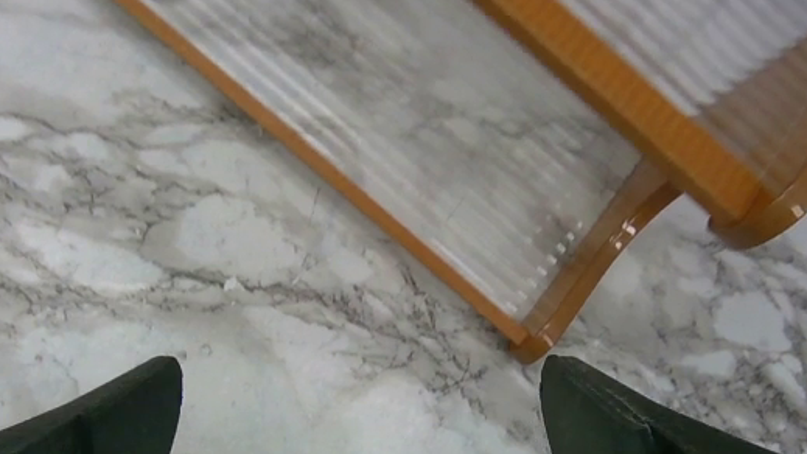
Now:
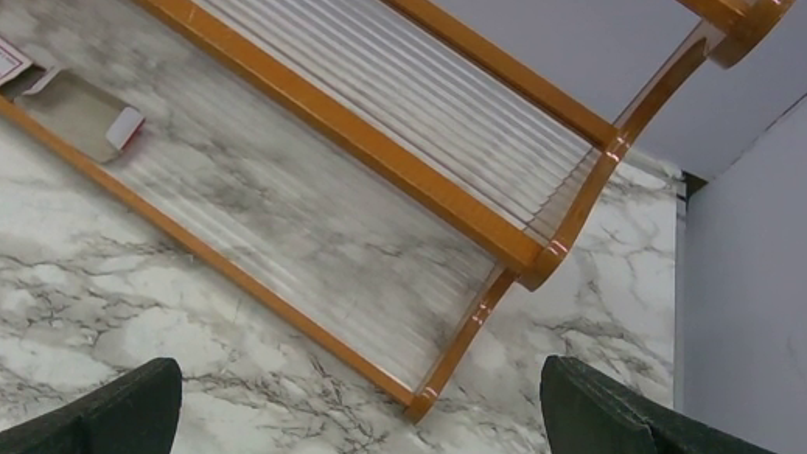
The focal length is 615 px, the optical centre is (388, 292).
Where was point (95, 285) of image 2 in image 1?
[143, 162]
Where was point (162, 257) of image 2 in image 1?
[224, 127]
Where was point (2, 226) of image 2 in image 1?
[28, 78]
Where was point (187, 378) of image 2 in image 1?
[252, 287]
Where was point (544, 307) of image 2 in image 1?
[699, 216]
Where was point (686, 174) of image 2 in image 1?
out of view
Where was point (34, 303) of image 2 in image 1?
[71, 184]
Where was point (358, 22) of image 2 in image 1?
out of view
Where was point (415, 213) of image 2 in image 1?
[548, 79]
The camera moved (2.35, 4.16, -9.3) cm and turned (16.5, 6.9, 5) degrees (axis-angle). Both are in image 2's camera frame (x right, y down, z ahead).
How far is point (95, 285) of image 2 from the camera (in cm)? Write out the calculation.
Same point in image 1: (143, 162)
Lens distortion: small
With the camera's turn undone = (143, 162) rotated by (-16.5, -6.9, -5) degrees = (53, 365)
Parallax in y = 365 − 285 = 80 px
Pixels from centre = 365 − 292 = 73 px
Depth = (focal length × move down − pixels from centre × move ahead) / parallax = (615 × 4.16 − 73 × (-9.3)) / 80 = (2558.4 − (-678.9)) / 80 = 3237.3 / 80 = 40.5 cm
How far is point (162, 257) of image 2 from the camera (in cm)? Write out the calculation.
Same point in image 1: (224, 127)
Lens distortion: small
With the camera's turn undone = (224, 127) rotated by (-16.5, -6.9, -5) degrees = (142, 323)
Parallax in y = 323 − 257 = 66 px
Pixels from centre = 323 − 292 = 31 px
Depth = (focal length × move down − pixels from centre × move ahead) / parallax = (615 × 4.16 − 31 × (-9.3)) / 66 = (2558.4 − (-288.3)) / 66 = 2846.7 / 66 = 43.1 cm
